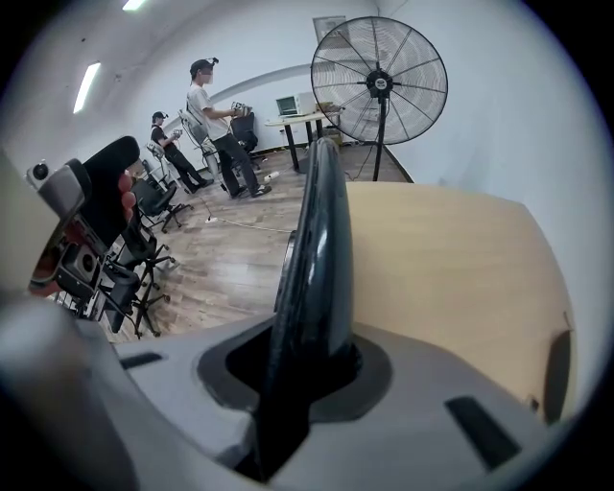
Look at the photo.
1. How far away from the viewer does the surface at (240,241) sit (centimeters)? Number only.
148.1
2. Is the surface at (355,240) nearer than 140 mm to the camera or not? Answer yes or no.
No.
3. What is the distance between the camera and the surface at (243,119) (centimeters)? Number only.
217.1
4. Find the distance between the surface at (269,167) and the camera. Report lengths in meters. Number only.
2.381
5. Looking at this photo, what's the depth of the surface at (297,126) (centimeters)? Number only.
233.7
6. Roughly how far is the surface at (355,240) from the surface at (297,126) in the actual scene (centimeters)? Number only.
306.0
